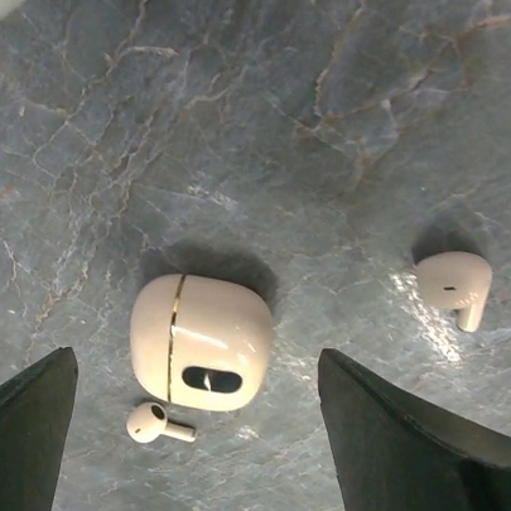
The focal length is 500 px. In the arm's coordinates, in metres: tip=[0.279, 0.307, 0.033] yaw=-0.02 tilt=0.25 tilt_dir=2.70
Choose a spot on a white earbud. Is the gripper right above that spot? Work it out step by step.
White earbud: at (453, 279)
Spot straight below the gripper: (196, 356)
Gap right in the image ≈ 0.063 m
Gap up in the image ≈ 0.033 m
Image right, in the arm's axes = (cos(yaw), sin(yaw)) = (cos(-0.02), sin(-0.02)) = (1.000, -0.020)
Image up, in the arm's axes = (-sin(yaw), cos(yaw)) = (0.020, 1.000)
Move = gap right * image right + gap up * image up = 0.063 * (1.000, -0.020) + 0.033 * (0.020, 1.000) = (0.064, 0.032) m
Goal = tip + move = (0.279, 0.307) + (0.064, 0.032) = (0.343, 0.339) m
Length of the move = sqrt(0.064^2 + 0.032^2) = 0.072 m
Lined up (within 0.02 m)? 0.072 >= 0.02, so no
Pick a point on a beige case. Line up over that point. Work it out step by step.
Beige case: at (201, 331)
Spot straight below the gripper: (196, 356)
Gap right in the image ≈ 0.001 m
Gap up in the image ≈ 0.011 m
Image right, in the arm's axes = (cos(yaw), sin(yaw)) = (cos(-0.02), sin(-0.02)) = (1.000, -0.020)
Image up, in the arm's axes = (-sin(yaw), cos(yaw)) = (0.020, 1.000)
Move = gap right * image right + gap up * image up = 0.001 * (1.000, -0.020) + 0.011 * (0.020, 1.000) = (0.001, 0.011) m
Goal = tip + move = (0.279, 0.307) + (0.001, 0.011) = (0.280, 0.318) m
Length of the move = sqrt(0.001^2 + 0.011^2) = 0.011 m
Lined up already (within 0.02 m)? 0.011 < 0.02, so yes
